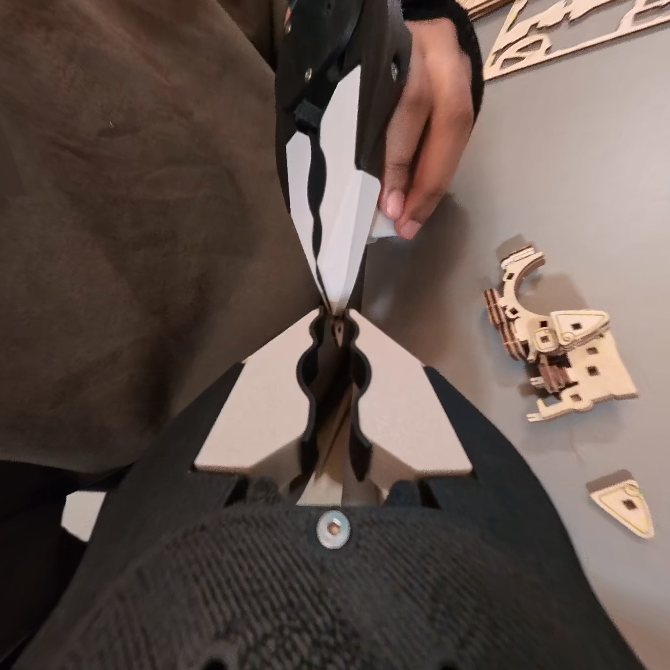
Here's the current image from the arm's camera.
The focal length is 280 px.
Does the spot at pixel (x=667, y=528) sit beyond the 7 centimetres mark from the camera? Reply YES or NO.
YES
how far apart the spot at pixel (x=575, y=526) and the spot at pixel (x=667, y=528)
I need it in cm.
2.8 centimetres
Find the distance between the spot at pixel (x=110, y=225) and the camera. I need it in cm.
17.8 centimetres
